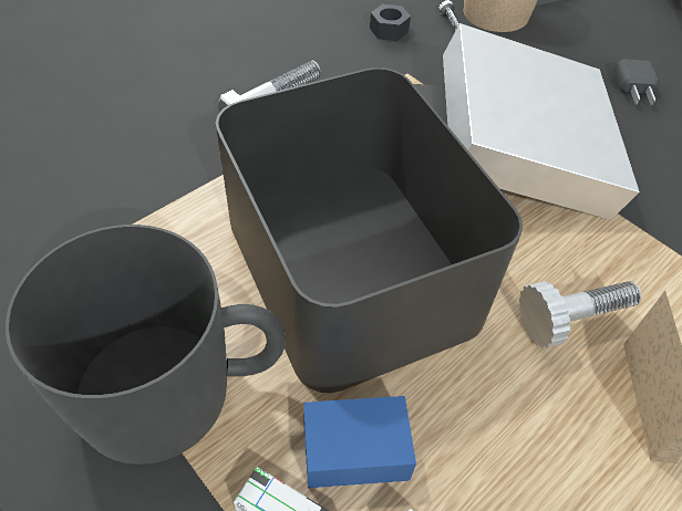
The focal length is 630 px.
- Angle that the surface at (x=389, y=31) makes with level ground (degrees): 90
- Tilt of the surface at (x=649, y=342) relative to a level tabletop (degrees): 90
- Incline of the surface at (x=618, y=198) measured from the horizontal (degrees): 90
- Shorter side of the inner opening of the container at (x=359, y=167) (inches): 5
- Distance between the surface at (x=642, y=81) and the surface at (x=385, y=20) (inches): 9
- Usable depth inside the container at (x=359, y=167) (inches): 4
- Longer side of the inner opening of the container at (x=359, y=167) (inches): 6
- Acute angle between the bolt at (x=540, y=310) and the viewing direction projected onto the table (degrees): 71
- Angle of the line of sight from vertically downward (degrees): 38
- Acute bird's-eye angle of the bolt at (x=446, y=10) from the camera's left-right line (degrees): 79
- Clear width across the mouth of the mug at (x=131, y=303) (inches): 4
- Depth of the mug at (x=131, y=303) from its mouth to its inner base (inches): 3
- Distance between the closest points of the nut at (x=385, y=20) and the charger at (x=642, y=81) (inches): 7
